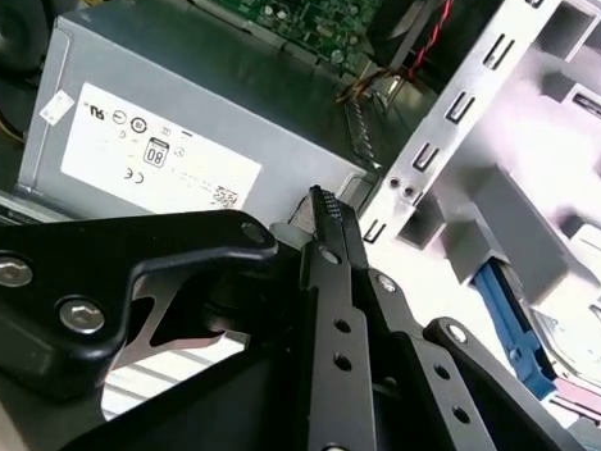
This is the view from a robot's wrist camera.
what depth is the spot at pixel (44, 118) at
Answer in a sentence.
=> Seen from the camera, the spot at pixel (44, 118) lies at a depth of 20.7 centimeters.
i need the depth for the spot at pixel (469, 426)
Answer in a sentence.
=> Seen from the camera, the spot at pixel (469, 426) lies at a depth of 8.3 centimeters.
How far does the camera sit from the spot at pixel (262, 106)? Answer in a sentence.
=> From the lens, the spot at pixel (262, 106) is about 21.7 centimeters away.
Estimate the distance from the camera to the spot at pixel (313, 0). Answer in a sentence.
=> The spot at pixel (313, 0) lies at roughly 31.4 centimeters from the camera.
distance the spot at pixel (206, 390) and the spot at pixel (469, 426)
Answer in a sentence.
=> A straight line from the spot at pixel (206, 390) to the spot at pixel (469, 426) would be 4.4 centimeters long.
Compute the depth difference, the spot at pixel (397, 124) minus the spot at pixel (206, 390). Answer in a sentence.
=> Relative to the camera, the spot at pixel (397, 124) is deeper than the spot at pixel (206, 390) by 20.1 centimeters.
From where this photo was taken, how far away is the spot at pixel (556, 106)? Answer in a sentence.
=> The spot at pixel (556, 106) lies at roughly 35.3 centimeters from the camera.
